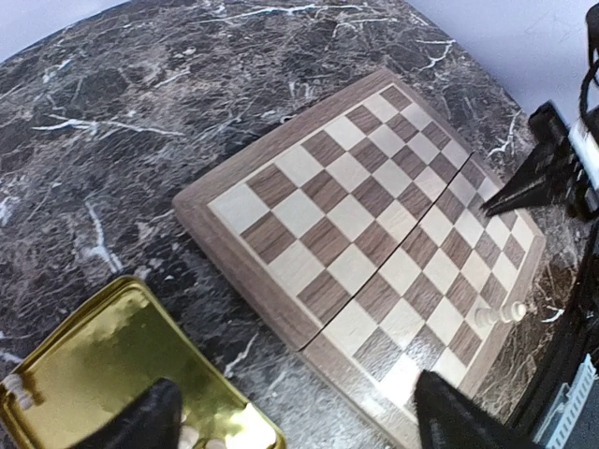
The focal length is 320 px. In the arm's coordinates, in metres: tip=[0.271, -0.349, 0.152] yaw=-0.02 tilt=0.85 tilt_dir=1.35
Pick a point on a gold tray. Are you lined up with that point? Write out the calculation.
Gold tray: pixel (122, 341)
Where the gripper would land, going straight down: (256, 373)
Gap right in the image ≈ -0.100 m
Gap up in the image ≈ 0.017 m
Image right, in the arm's axes = (cos(yaw), sin(yaw)) = (cos(-0.02), sin(-0.02)) = (1.000, -0.020)
Image up, in the arm's axes = (-sin(yaw), cos(yaw)) = (0.020, 1.000)
Move = gap right · image right + gap up · image up = -0.100 · (1.000, -0.020) + 0.017 · (0.020, 1.000) = (-0.100, 0.019) m
New position = tip + move = (0.271, -0.349) + (-0.100, 0.019) = (0.171, -0.330) m
Distance to move = √((-0.100)² + 0.019²) = 0.102 m
Lined up (within 0.02 m)? 0.102 ≥ 0.02, so no
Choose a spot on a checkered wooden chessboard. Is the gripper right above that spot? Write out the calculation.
Checkered wooden chessboard: pixel (360, 220)
Where the gripper would land, going straight down: (256, 373)
Gap right in the image ≈ 0.078 m
Gap up in the image ≈ 0.117 m
Image right, in the arm's axes = (cos(yaw), sin(yaw)) = (cos(-0.02), sin(-0.02)) = (1.000, -0.020)
Image up, in the arm's axes = (-sin(yaw), cos(yaw)) = (0.020, 1.000)
Move = gap right · image right + gap up · image up = 0.078 · (1.000, -0.020) + 0.117 · (0.020, 1.000) = (0.080, 0.115) m
New position = tip + move = (0.271, -0.349) + (0.080, 0.115) = (0.351, -0.234) m
Distance to move = √(0.080² + 0.115²) = 0.140 m
Lined up (within 0.02 m)? 0.140 ≥ 0.02, so no
